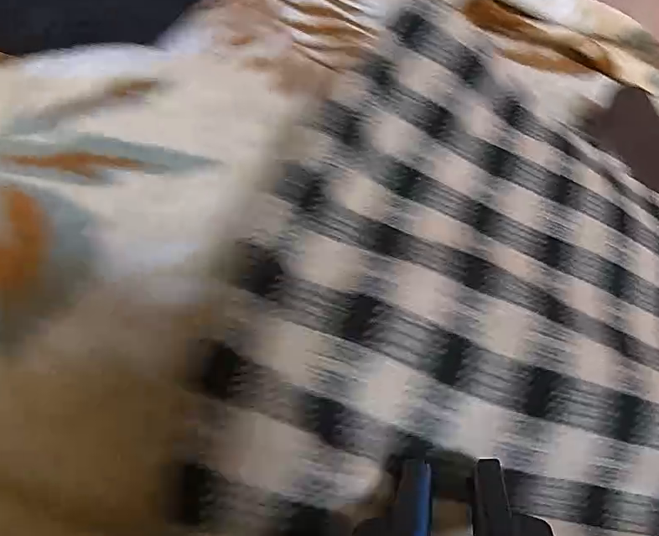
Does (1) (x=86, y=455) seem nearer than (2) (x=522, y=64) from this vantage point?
Yes

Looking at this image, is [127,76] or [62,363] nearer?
[62,363]

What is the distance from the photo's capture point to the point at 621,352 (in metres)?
0.135

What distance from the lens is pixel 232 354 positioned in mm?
122

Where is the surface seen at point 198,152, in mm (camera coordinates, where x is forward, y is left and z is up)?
(196, 53, 46)

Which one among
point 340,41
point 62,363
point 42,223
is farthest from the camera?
point 340,41

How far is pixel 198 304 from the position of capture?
0.162 m

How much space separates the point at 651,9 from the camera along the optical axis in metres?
0.342

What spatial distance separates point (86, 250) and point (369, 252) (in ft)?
0.306

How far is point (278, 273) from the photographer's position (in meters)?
0.135

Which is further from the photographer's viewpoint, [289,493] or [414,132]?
[414,132]

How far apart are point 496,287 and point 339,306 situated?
4.7 centimetres

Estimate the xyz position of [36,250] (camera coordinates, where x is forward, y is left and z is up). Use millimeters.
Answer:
(150, 97, 9)

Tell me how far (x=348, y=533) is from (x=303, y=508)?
0.038ft

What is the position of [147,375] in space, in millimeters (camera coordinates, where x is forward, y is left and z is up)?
(143, 54, -29)

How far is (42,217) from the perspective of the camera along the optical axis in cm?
15.9

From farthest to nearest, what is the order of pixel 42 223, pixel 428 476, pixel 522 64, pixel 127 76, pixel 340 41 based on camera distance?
pixel 522 64 > pixel 340 41 > pixel 127 76 > pixel 42 223 > pixel 428 476

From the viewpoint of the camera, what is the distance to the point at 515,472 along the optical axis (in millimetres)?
113

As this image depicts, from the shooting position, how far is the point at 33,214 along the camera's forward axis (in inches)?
6.24

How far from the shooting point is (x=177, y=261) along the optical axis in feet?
0.552

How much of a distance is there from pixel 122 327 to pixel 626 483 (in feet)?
0.494

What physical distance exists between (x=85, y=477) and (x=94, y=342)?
0.039 m

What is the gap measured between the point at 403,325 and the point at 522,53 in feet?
0.909
